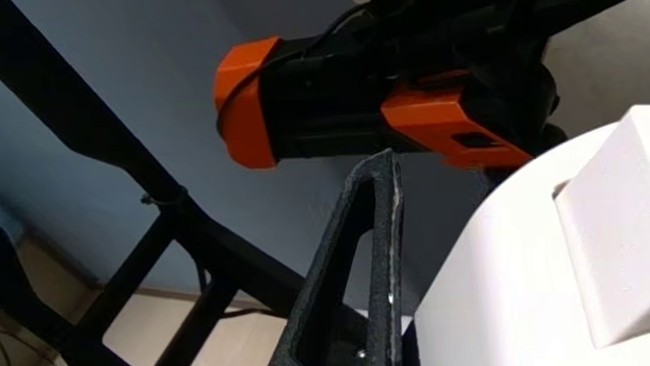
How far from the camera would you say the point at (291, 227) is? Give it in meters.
Approx. 1.28 m
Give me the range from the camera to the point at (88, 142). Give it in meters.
Approx. 0.28 m
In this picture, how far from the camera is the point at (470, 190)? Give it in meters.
Approx. 1.29 m
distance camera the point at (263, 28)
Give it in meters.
Approx. 0.92 m
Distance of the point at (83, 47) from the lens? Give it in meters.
Approx. 1.11 m
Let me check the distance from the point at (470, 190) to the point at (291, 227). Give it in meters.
Approx. 0.35 m
